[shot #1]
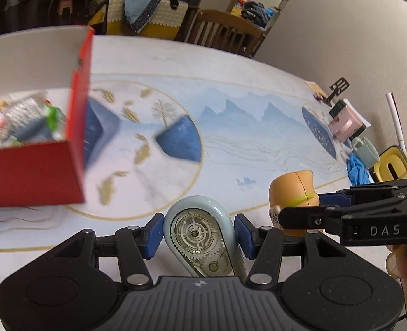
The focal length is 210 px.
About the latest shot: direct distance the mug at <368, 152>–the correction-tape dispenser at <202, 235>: 0.582 meters.
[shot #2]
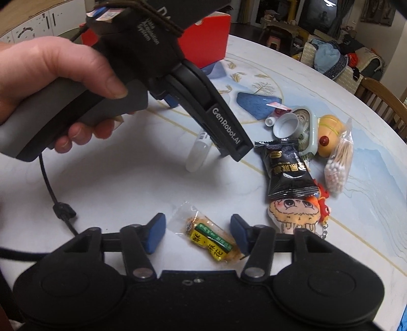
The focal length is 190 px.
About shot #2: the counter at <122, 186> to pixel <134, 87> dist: 0.105 meters.
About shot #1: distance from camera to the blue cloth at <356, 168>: 0.450 meters.
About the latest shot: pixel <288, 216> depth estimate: 0.151 meters.
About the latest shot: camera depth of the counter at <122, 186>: 0.185 meters.
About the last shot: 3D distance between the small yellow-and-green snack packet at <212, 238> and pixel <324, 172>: 0.149 meters.
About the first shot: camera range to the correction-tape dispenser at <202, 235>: 0.133 meters.
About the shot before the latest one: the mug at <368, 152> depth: 0.460 meters.
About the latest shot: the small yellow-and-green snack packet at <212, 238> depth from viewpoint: 0.146 meters.
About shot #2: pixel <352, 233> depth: 0.170 meters.
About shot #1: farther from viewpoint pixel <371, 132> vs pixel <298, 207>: Pixel <371, 132>.
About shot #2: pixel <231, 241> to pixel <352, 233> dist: 0.165 meters.
